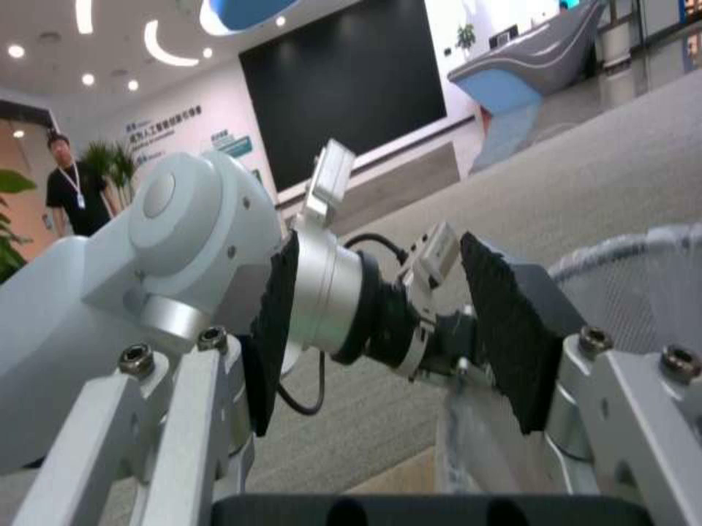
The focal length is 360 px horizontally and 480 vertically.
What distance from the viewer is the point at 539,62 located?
5.503 m

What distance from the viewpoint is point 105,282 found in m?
0.199

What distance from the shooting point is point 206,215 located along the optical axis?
19.9cm

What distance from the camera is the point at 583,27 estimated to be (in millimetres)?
5327

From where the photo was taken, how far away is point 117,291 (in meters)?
0.202

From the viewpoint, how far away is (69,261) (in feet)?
0.687

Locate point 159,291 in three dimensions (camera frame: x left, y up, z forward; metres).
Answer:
(0.109, -0.014, 0.201)

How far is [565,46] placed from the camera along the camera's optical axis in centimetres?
540.1

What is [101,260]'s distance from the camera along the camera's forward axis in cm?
20.6

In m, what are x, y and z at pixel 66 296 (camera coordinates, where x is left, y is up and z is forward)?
(0.164, -0.016, 0.203)

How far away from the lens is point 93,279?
0.663 feet

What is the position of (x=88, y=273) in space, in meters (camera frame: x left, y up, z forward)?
(0.153, -0.006, 0.205)
